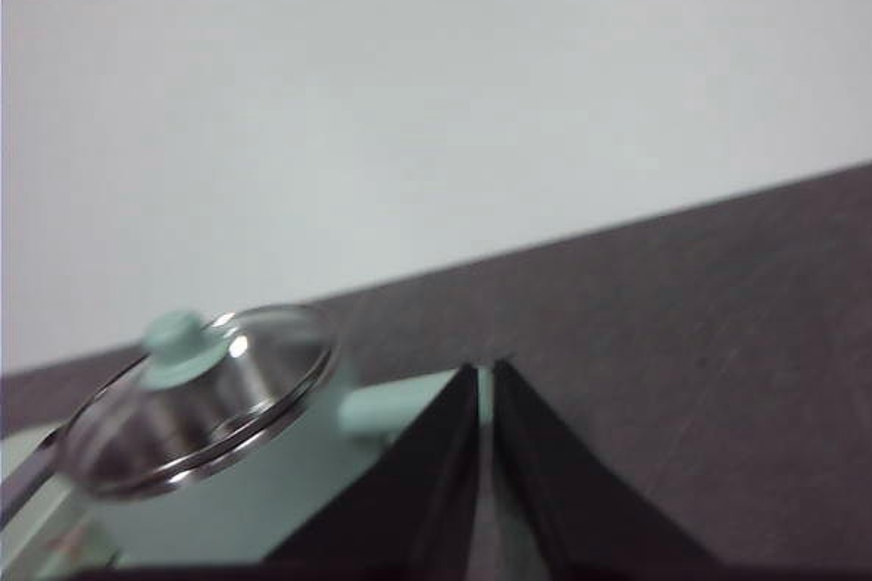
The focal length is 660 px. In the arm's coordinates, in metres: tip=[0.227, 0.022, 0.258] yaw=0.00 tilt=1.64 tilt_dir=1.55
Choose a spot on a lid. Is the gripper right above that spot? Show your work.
Lid: pixel (199, 390)
Going straight down, the gripper lands: below the picture
Error right in the picture ≈ -0.176 m
Error up in the picture ≈ 0.194 m
Picture right, in the arm's axes = (cos(yaw), sin(yaw)) = (cos(0.00), sin(0.00)) = (1.000, 0.000)
Picture up, in the arm's axes = (-sin(yaw), cos(yaw)) = (0.000, 1.000)
Move = error right * picture right + error up * picture up = -0.176 * (1.000, 0.000) + 0.194 * (0.000, 1.000) = (-0.176, 0.194) m
Target = tip + move = (0.227, 0.022) + (-0.176, 0.194) = (0.051, 0.216) m
Length of the move = sqrt((-0.176)^2 + 0.194^2) = 0.262 m
Lined up (within 0.02 m)? 0.262 >= 0.02, so no
